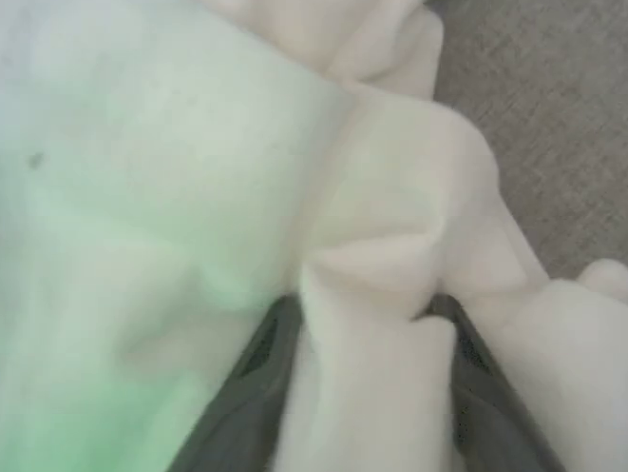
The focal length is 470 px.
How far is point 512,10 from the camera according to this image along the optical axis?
0.098 meters

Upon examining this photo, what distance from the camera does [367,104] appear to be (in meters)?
0.095

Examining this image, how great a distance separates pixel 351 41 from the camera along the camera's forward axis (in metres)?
0.099

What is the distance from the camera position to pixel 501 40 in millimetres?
99

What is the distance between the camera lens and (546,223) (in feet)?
0.316

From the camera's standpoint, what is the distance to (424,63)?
0.100 meters

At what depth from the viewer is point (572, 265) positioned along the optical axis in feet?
0.315

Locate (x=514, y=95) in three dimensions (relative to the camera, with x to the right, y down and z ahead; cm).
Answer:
(4.4, -3.1, 9.8)

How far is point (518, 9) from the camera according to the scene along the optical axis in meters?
0.098

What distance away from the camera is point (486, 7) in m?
0.099
